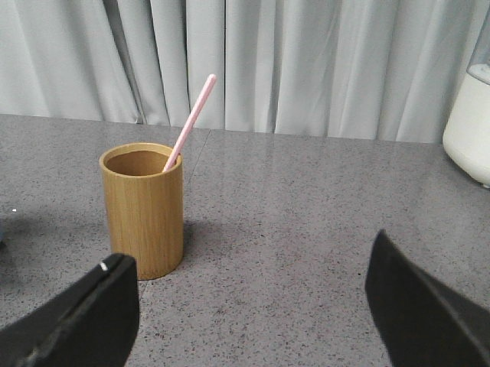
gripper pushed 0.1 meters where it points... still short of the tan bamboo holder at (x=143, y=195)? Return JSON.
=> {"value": true}
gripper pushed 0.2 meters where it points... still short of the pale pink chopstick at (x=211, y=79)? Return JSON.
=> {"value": true}
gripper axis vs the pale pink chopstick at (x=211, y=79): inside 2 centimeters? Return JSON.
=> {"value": false}
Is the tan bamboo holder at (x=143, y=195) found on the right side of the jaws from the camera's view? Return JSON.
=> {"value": false}
